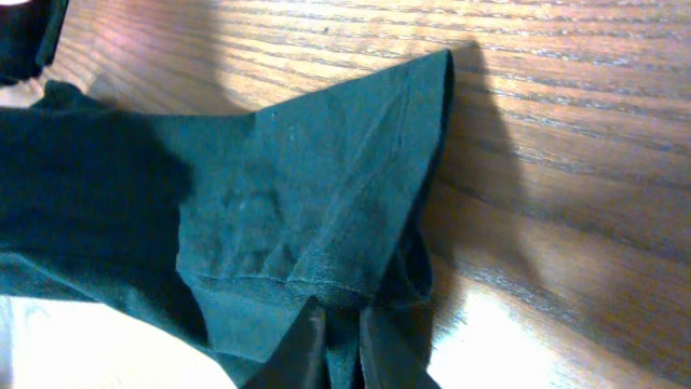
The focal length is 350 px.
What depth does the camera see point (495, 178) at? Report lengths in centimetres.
Roughly 11.8 cm.
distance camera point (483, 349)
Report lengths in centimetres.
Point (483, 349) sits about 11.6 cm away.
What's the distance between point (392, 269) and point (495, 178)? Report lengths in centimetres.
It comes to 4.6 cm.
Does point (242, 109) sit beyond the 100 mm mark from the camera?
yes
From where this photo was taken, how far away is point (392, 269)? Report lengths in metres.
About 0.115 m.
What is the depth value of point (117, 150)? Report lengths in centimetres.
Maybe 20.4 cm.
